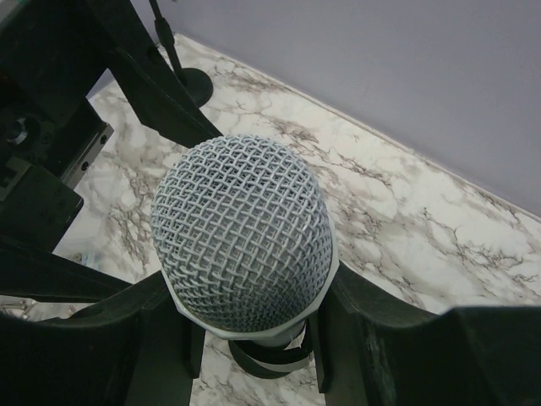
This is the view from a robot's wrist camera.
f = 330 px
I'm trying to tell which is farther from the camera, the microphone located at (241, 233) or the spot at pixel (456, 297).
the spot at pixel (456, 297)
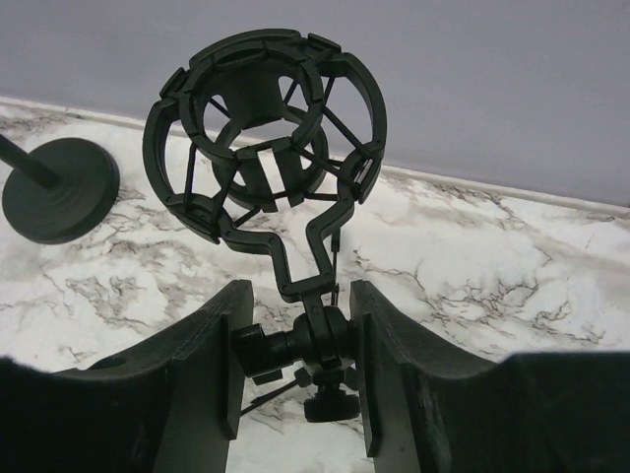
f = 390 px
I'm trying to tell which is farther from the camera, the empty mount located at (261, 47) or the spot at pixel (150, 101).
the spot at pixel (150, 101)
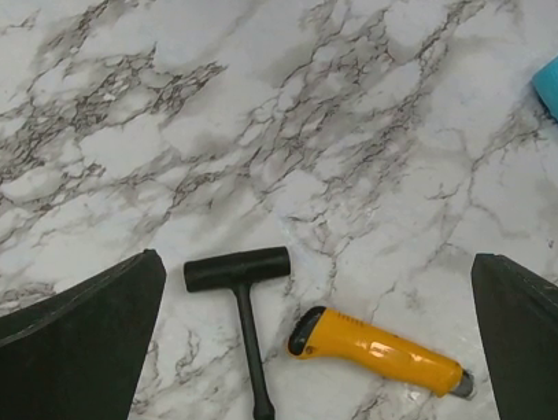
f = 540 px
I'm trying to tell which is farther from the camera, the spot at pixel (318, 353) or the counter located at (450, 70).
the counter located at (450, 70)
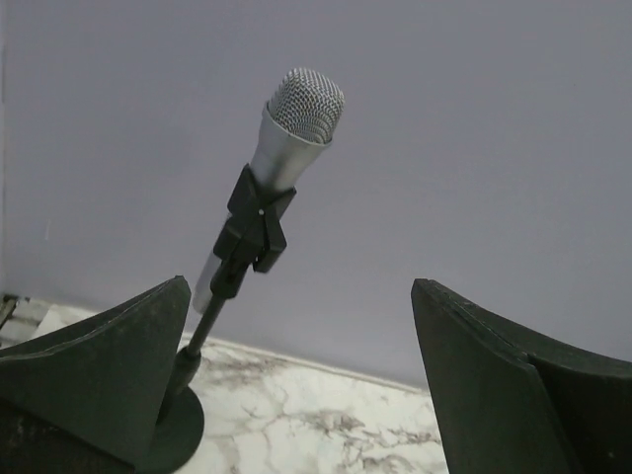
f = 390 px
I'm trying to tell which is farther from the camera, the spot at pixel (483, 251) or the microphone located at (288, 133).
the spot at pixel (483, 251)
